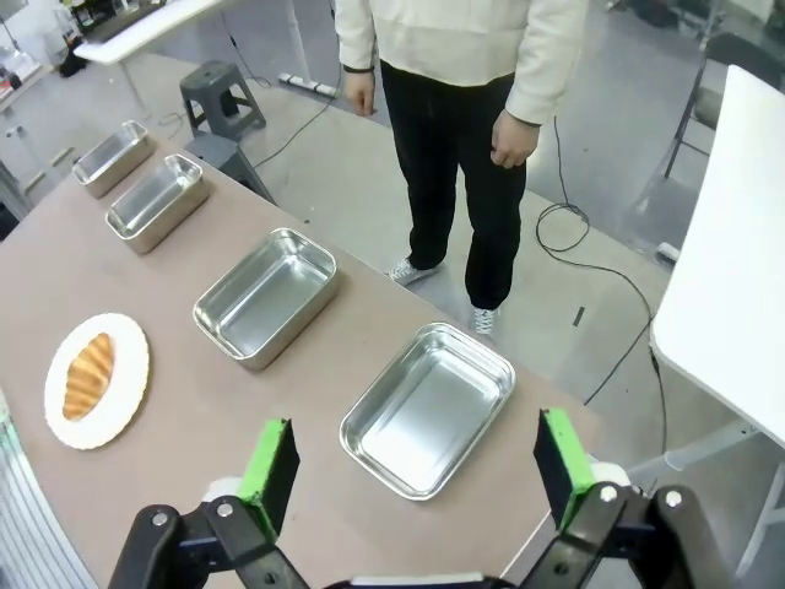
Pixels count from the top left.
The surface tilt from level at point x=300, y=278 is 4 deg.
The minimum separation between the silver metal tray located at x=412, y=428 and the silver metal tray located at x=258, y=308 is 12.4 centimeters.
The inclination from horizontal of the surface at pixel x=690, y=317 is 1 deg.
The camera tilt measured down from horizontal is 58 deg.
